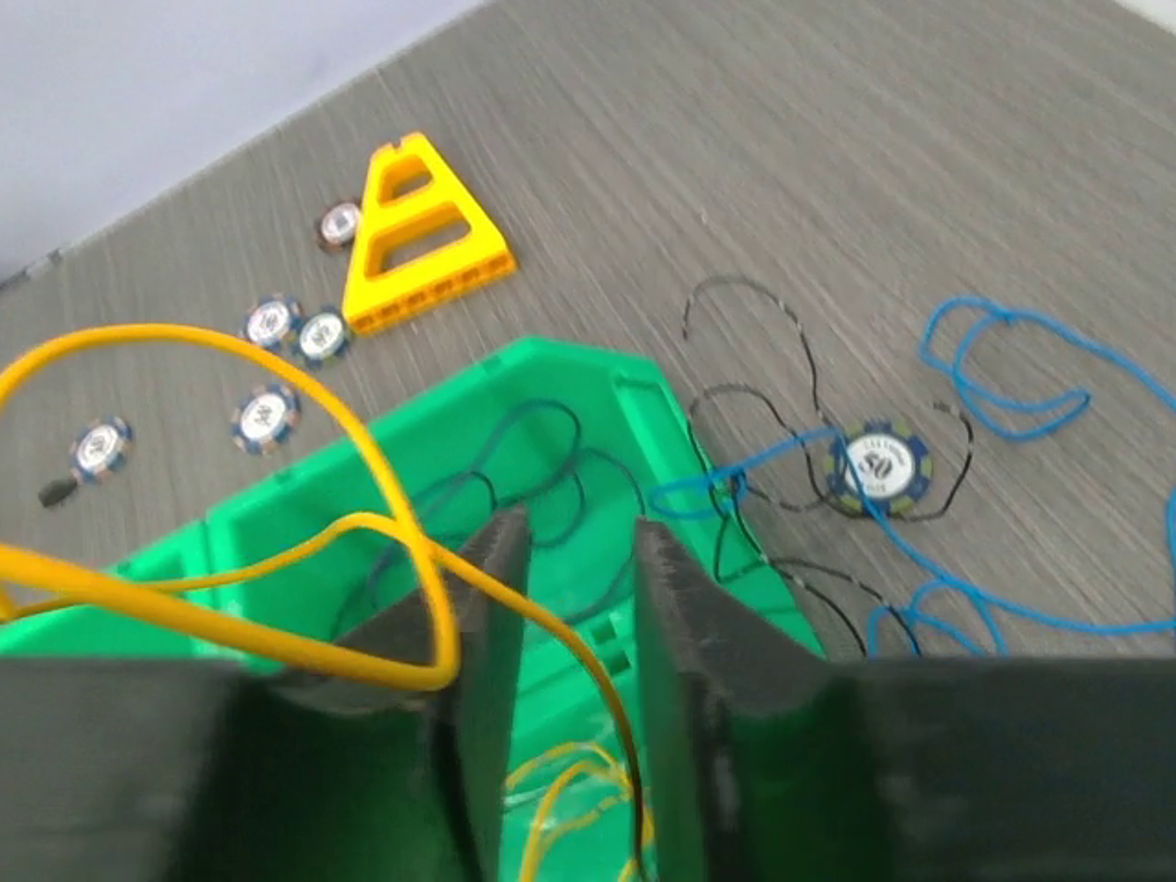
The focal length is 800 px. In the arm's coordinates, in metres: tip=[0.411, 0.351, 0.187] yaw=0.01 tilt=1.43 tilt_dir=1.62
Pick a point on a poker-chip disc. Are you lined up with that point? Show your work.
Poker-chip disc: pixel (881, 465)
Spot straight below the gripper: (710, 721)
Gap right in the picture ≈ 0.074 m
Gap up in the picture ≈ 0.090 m
Picture right, in the arm's axes = (cos(yaw), sin(yaw)) = (cos(0.01), sin(0.01)) = (1.000, 0.010)
Picture up, in the arm's axes = (-sin(yaw), cos(yaw)) = (-0.010, 1.000)
Move = gap right * picture right + gap up * picture up = 0.074 * (1.000, 0.010) + 0.090 * (-0.010, 1.000) = (0.073, 0.091) m
Goal = tip + move = (0.411, 0.351) + (0.073, 0.091) = (0.484, 0.442) m
Distance to move = sqrt(0.073^2 + 0.091^2) = 0.117 m
Lined up (within 0.02 m)? 0.117 >= 0.02, so no
